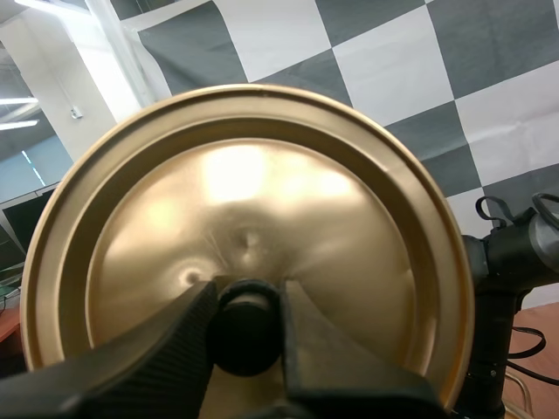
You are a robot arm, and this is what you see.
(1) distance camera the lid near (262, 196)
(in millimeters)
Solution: ~145 mm
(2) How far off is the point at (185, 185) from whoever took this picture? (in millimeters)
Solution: ~147 mm
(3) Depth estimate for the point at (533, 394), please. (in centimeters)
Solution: ~46.3 cm
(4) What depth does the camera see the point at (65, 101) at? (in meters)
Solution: ~3.623 m
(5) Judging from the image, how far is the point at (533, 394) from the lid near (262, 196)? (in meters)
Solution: ~0.541 m
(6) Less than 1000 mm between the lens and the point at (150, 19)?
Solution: yes
